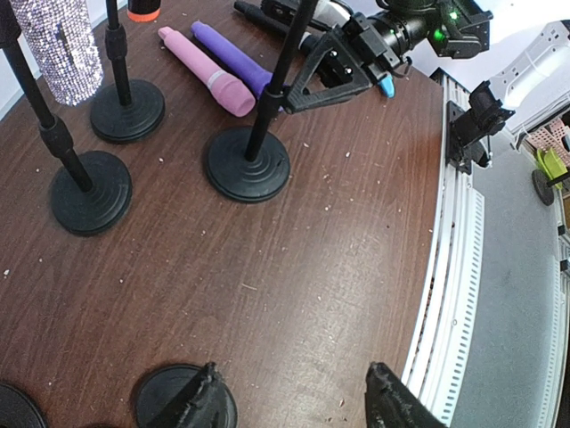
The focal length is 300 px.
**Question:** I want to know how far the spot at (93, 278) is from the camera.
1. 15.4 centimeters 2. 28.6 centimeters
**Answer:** 2

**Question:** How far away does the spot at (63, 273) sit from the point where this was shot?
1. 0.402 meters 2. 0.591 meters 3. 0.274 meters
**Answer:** 3

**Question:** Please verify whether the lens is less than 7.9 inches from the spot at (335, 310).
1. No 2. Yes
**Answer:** 1

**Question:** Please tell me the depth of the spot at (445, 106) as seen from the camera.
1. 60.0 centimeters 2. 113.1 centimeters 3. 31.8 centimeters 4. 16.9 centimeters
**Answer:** 1

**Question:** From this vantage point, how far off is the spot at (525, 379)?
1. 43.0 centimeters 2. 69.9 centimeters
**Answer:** 1

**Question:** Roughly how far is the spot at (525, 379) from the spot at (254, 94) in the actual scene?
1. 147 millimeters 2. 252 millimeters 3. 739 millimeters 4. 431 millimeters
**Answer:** 3

